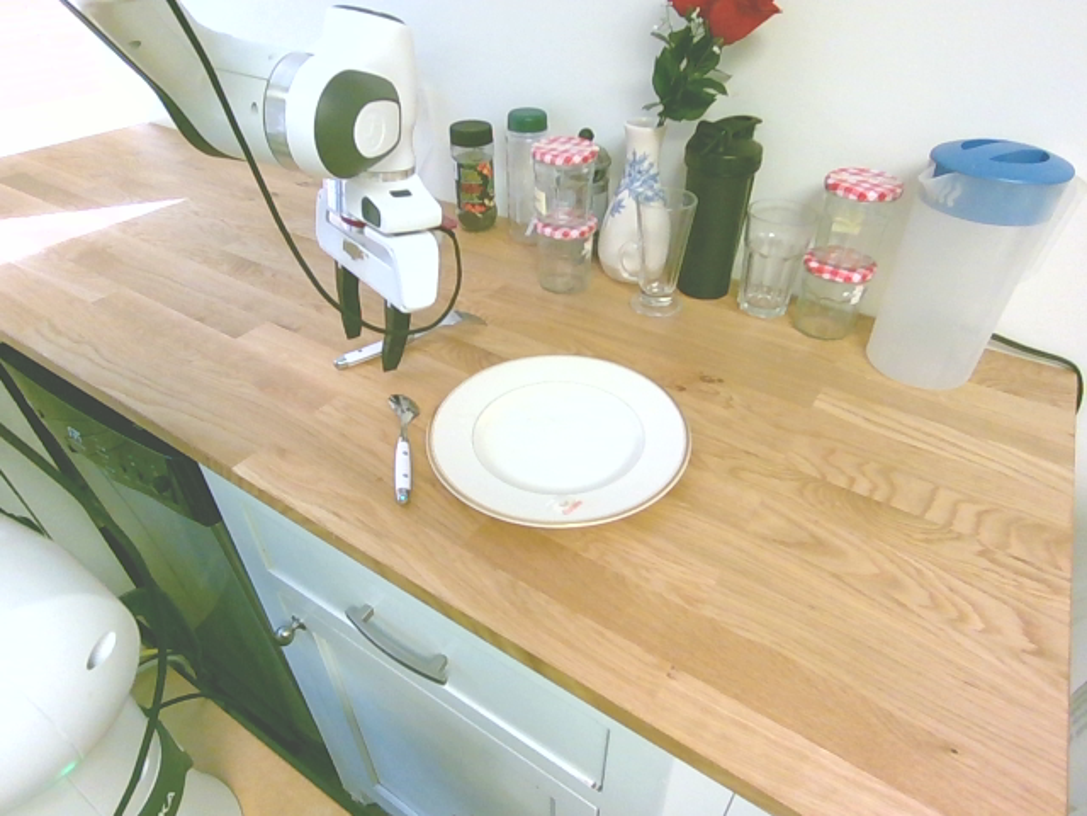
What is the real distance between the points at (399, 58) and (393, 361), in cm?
30.1
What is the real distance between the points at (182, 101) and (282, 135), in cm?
8.4
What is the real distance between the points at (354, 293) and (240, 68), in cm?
28.3
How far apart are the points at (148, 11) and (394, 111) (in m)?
0.185
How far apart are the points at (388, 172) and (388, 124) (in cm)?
7.0
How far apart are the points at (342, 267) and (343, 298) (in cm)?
3.7
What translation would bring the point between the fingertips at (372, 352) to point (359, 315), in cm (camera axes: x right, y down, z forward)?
-1.9, -4.5, 1.0
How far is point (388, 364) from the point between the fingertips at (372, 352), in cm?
5.1
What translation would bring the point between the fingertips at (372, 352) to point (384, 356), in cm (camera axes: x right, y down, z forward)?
2.5, 0.7, -4.5
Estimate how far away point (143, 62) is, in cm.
48.6
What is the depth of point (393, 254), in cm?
63.5
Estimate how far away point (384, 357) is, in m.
0.741
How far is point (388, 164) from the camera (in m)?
0.634
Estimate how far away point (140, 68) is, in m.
0.498
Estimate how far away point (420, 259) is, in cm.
64.6
